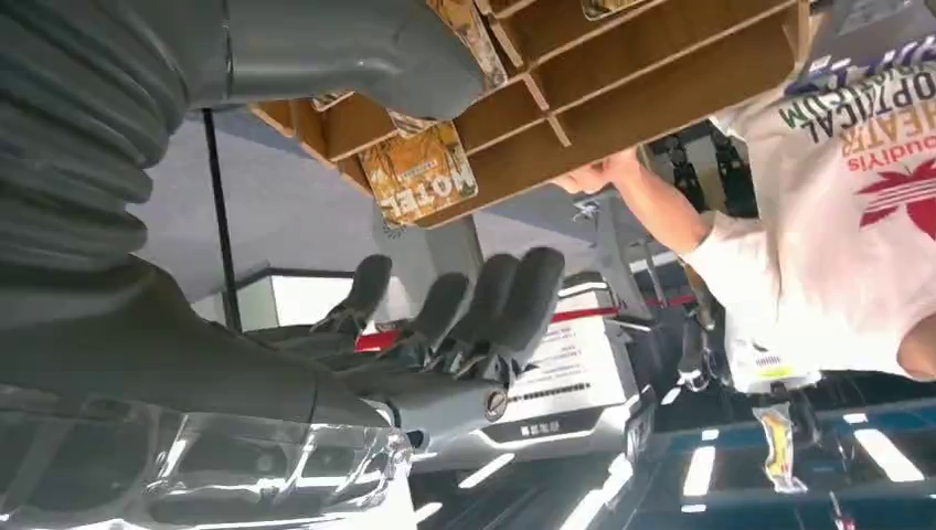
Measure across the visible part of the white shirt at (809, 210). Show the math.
Actual span ≈ 43.9 cm
Opposite edges: (809, 96), (809, 369)
Apparent span = 369 − 96 = 273 px
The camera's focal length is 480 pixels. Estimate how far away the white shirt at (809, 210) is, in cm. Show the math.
Distance from the camera = focal length × actual span ÷ apparent span = 480 × 43.9 ÷ 273 = 77.2 cm
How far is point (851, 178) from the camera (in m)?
0.709
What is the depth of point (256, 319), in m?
2.841
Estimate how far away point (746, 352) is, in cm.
168.6
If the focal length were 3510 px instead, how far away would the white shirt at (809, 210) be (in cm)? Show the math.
Distance from the camera = focal length × actual span ÷ apparent span = 3510 × 43.9 ÷ 273 = 564.4 cm
